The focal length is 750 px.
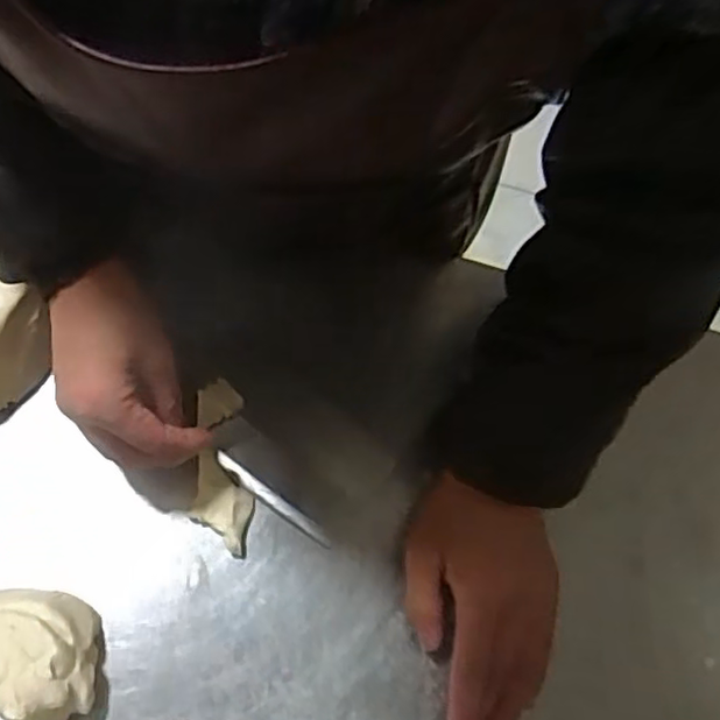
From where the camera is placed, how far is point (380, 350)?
21.36 inches

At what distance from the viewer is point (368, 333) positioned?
21.04 inches

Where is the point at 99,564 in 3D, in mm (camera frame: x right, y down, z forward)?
(-178, 140, 479)

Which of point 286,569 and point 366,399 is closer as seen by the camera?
point 286,569

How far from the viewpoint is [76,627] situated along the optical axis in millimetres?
431

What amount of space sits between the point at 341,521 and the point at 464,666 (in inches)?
4.57

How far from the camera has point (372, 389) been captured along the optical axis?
1.765 feet

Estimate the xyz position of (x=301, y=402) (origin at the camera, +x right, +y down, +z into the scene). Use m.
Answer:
(-0.044, 0.031, 0.516)

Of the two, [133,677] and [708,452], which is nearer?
[133,677]

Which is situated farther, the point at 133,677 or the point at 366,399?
the point at 366,399

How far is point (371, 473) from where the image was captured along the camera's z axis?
52.0 cm

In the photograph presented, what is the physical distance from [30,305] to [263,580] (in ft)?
0.793

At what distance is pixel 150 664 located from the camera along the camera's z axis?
1.498 feet

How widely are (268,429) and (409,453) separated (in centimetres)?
10.5

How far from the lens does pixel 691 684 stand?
48.8 centimetres

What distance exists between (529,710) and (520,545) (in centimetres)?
10.1

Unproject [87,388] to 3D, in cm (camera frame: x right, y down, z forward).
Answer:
(-14.9, 1.6, 38.7)

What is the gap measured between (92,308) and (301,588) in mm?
226

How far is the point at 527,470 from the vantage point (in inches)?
18.57

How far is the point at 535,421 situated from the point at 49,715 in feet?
1.101

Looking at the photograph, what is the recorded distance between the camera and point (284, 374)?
0.512 metres
